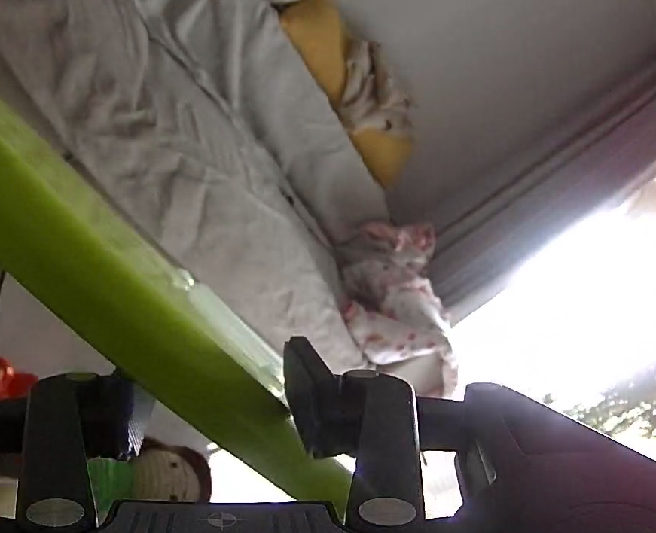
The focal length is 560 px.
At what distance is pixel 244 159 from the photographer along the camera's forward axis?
4.512 feet

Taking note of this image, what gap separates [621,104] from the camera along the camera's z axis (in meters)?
2.136

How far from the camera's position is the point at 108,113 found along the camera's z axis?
36.67 inches

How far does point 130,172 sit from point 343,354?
79.4cm

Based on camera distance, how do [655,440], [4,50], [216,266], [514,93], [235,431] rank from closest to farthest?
[235,431] < [4,50] < [216,266] < [514,93] < [655,440]

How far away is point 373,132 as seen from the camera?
6.300 ft

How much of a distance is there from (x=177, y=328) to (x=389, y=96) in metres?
1.866

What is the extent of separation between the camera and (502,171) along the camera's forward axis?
2286mm

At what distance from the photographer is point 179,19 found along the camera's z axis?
55.25 inches

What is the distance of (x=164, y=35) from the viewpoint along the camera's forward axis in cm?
137.1

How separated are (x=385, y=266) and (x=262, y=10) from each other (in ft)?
2.925

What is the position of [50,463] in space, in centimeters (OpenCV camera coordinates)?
(-3.9, 3.0, 7.2)

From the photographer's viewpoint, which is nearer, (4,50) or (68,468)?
(68,468)

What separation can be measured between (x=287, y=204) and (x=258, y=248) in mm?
377

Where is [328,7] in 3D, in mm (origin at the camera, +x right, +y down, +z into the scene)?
(25, -815, 1661)

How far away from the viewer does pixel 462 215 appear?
222.7cm

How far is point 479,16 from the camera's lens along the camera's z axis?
191.2 centimetres

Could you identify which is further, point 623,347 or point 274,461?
point 623,347

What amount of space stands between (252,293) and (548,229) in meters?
1.272

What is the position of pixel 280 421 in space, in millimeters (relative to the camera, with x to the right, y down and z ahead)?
(-10, 38, 133)

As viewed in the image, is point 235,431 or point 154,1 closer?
point 235,431

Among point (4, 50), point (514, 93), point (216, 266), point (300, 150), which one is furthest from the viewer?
point (514, 93)

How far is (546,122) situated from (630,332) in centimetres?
127.5
